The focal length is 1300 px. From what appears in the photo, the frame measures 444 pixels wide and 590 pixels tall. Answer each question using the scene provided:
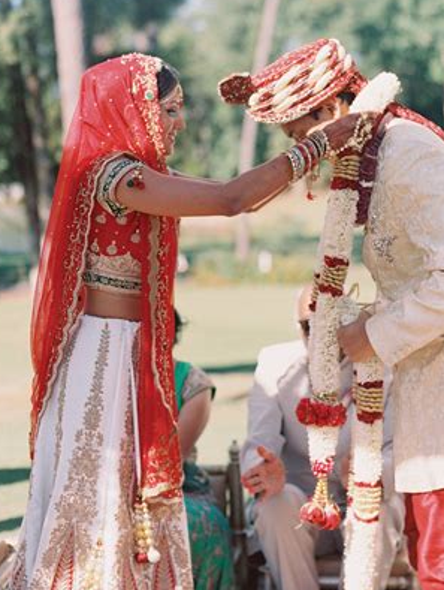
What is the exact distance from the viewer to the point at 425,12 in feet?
158

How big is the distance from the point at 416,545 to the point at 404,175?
48.2 inches

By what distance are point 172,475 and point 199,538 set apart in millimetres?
722

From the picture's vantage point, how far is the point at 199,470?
5.32 m

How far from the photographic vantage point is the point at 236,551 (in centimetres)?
531

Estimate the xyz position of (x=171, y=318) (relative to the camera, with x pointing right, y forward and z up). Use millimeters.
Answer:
(-165, 4224, -75)

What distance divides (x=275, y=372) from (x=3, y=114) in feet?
72.7

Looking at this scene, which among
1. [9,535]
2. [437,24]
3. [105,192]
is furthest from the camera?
[437,24]

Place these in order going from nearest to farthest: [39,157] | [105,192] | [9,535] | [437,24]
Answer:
[105,192], [9,535], [39,157], [437,24]

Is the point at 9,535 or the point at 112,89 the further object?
the point at 9,535

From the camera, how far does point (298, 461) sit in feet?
17.6

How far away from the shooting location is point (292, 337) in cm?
1786

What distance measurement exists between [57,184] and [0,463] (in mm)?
5736

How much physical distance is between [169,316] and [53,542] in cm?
81

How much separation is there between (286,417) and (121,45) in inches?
1097

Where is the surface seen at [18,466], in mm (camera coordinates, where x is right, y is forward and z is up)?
(-1460, 9327, -1230)

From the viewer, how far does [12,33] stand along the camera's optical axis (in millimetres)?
25777

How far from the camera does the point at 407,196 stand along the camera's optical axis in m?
3.95

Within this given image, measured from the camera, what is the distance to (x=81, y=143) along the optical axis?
13.2ft

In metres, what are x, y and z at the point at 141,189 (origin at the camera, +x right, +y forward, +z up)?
(-0.24, 3.91, 0.32)

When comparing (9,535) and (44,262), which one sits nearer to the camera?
(44,262)

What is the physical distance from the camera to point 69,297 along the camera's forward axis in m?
4.10

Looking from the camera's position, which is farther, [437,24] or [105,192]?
[437,24]
